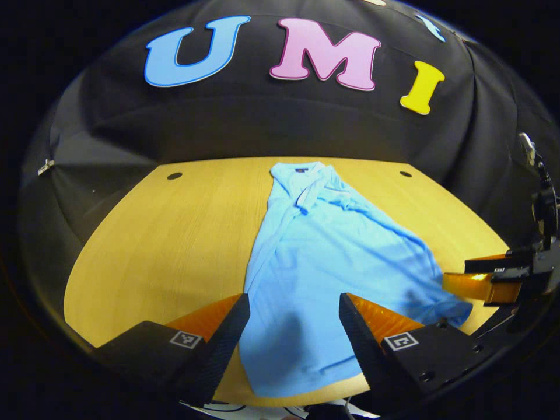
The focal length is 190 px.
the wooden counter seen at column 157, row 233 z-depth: 303 mm
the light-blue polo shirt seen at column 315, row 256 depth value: 266 mm
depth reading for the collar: 516 mm
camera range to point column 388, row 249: 270 mm
